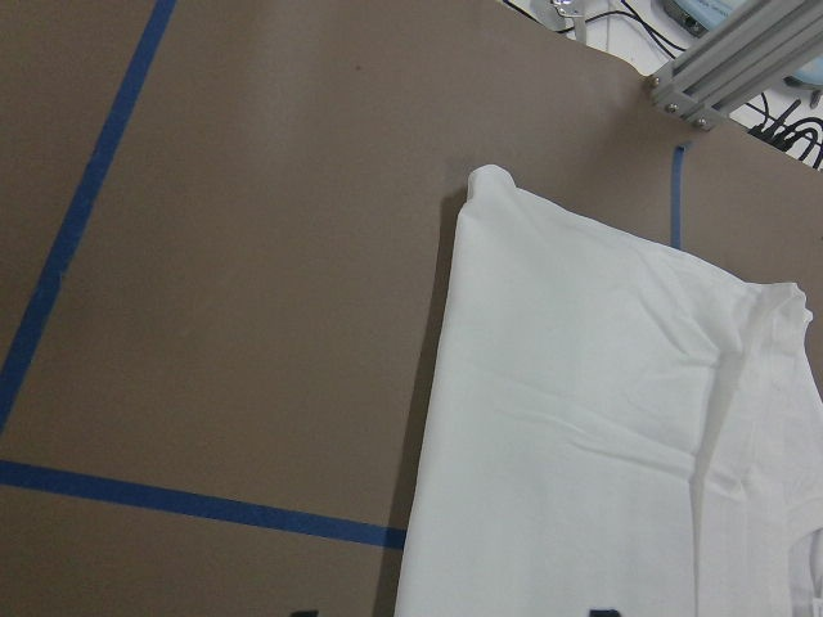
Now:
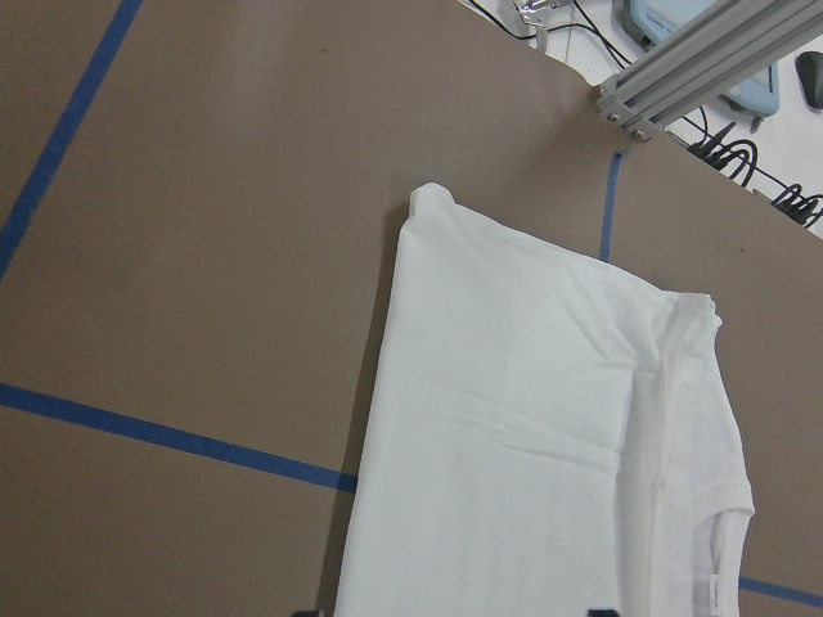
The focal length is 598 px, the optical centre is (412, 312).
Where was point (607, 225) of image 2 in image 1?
[675, 226]
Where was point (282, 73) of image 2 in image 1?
[314, 97]
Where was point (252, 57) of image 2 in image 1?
[282, 83]
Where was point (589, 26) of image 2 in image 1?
[628, 12]
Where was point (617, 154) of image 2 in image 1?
[679, 148]
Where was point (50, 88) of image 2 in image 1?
[72, 138]
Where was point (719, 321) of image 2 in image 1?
[810, 316]
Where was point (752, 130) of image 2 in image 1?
[812, 105]
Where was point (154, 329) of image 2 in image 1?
[201, 391]
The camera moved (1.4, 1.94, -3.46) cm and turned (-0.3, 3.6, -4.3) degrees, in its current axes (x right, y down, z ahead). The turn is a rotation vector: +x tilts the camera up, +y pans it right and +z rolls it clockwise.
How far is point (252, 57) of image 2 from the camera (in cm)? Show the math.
In image 1: (282, 83)
Lens distortion: small
Corrected for the turn = (282, 83) rotated by (0.3, -3.6, 4.3) degrees = (260, 65)
Disparity in x = 260 - 252 = 8 px, too small to triangulate
Depth by eye ≈ 39.6 cm
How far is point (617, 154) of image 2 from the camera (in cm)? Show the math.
In image 1: (679, 148)
Lens distortion: small
Corrected for the turn = (679, 148) rotated by (0.3, -3.6, 4.3) degrees = (647, 168)
Disparity in x = 647 - 617 = 30 px
Pixels from centre = 647 - 412 = 235 px
Depth = (focal length * move right - pixels from centre * move ahead) / disparity = (598 * 1.4 - 235 * (-3.46)) / 30 = (837.2 - (-813.1)) / 30 = 1650.3 / 30 = 55.0 cm
